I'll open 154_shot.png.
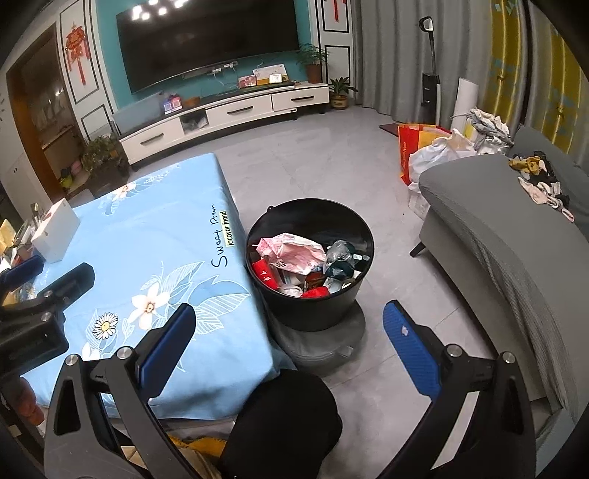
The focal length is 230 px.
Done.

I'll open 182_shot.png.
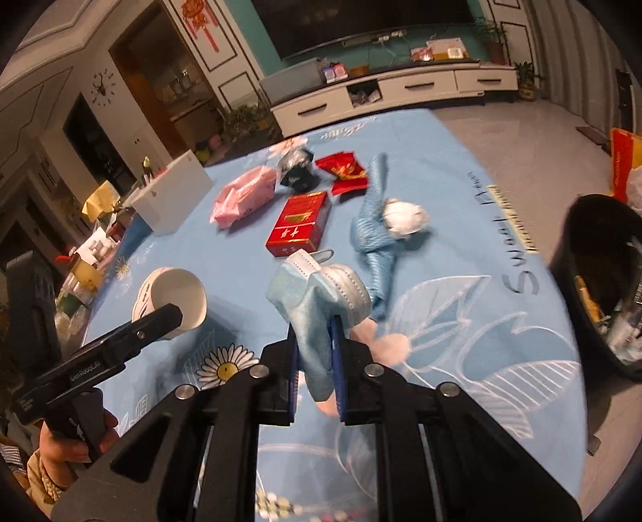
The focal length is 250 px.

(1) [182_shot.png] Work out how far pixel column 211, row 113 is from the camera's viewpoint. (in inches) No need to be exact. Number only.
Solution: 121
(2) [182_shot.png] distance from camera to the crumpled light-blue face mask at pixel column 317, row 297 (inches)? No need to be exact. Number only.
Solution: 4
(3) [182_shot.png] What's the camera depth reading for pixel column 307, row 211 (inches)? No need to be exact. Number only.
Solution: 11
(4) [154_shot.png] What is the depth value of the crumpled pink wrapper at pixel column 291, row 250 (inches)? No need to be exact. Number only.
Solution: 15
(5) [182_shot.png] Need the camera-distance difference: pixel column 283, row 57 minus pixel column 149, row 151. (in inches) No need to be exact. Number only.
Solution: -31
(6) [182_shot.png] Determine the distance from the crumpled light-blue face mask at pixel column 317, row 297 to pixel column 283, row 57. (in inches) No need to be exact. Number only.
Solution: 85
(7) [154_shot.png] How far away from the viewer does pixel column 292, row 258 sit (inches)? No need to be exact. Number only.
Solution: 15
